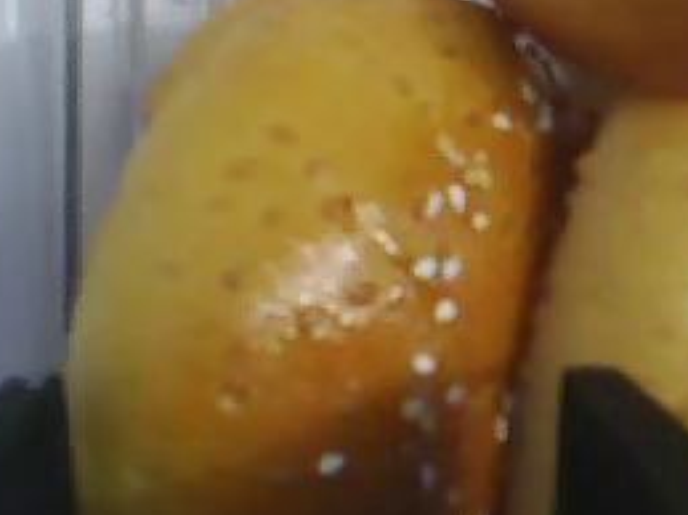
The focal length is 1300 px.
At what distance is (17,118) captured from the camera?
173 mm

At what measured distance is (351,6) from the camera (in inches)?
5.39

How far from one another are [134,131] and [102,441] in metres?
0.067

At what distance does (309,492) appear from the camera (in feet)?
0.405

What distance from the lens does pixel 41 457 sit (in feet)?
0.350

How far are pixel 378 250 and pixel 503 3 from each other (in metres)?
0.040

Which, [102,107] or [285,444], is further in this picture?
[102,107]

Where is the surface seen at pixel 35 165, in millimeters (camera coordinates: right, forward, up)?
(-42, 176, 12)

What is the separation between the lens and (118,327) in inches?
4.80

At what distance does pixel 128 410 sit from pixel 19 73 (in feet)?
0.224

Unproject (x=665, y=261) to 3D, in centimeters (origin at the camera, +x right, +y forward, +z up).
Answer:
(3.2, 13.2, 0.0)

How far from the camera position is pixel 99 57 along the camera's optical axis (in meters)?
0.175

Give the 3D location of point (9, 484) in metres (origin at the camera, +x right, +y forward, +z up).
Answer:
(-0.025, 0.098, -0.017)

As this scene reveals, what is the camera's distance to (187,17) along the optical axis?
0.584 ft

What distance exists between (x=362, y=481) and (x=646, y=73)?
5.1 centimetres

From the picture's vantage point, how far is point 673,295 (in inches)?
5.20

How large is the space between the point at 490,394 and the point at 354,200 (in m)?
0.027

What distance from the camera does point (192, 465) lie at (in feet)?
0.396

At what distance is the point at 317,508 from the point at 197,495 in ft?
0.038
